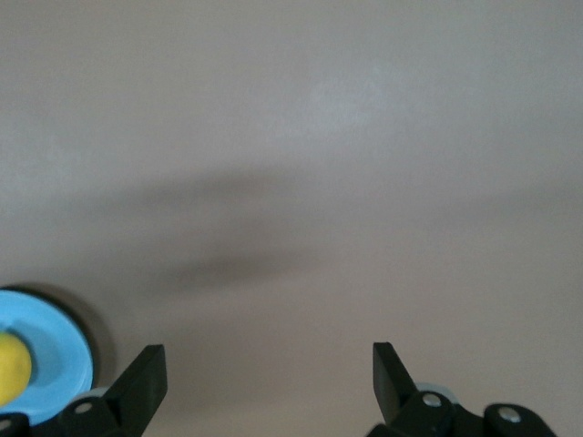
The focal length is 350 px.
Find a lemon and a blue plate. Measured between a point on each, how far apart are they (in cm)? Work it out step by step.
Lemon: at (15, 355), depth ≈ 41.2 cm
Blue plate: at (57, 345), depth ≈ 44.4 cm
Offset across the image ≈ 2.8 cm
Depth offset = 44.4 - 41.2 = 3.2 cm
Total distance = sqrt(offset across the image^2 + depth offset^2) = sqrt(2.8^2 + 3.2^2) = 4.3 cm
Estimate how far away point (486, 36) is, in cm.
38.3
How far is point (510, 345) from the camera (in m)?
0.46
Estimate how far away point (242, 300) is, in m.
0.45
